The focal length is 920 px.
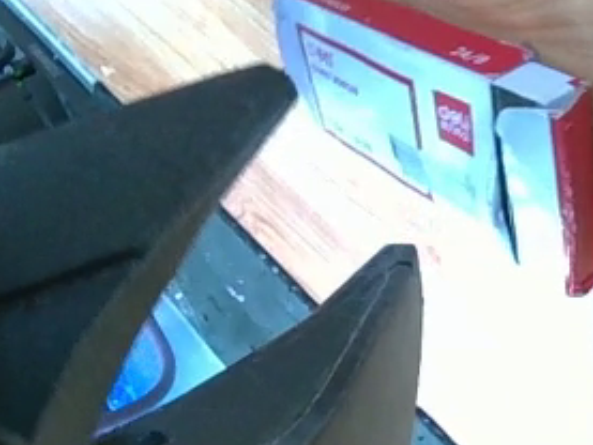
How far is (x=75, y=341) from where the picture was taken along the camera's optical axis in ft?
0.528

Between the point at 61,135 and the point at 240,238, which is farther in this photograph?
the point at 240,238

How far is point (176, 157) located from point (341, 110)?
0.110 feet

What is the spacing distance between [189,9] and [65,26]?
159 millimetres

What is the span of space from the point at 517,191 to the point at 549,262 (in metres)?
0.014

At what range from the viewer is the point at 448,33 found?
158 mm

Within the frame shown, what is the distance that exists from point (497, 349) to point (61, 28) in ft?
0.956

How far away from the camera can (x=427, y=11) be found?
0.167m

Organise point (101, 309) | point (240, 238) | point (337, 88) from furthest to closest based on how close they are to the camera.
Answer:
point (240, 238)
point (337, 88)
point (101, 309)

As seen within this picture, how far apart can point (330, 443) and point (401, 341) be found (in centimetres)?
4.8

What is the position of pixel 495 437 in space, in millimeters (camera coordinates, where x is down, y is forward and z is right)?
(56, 236, 51)

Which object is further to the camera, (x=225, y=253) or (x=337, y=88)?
(x=225, y=253)

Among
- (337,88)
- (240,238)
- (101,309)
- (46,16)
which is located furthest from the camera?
(46,16)

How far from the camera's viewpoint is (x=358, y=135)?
189 millimetres

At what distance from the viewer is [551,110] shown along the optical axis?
0.135m

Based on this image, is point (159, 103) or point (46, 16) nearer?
point (159, 103)

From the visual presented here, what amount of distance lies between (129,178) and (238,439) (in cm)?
11.8

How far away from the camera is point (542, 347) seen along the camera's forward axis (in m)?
0.191

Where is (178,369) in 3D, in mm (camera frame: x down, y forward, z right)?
(71, 481, -54)

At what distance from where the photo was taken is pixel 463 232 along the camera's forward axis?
19.7cm

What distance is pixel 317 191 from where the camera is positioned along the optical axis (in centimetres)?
25.9

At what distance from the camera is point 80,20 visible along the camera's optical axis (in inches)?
15.54

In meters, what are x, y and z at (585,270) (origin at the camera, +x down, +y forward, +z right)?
(0.009, 0.153, 0.049)
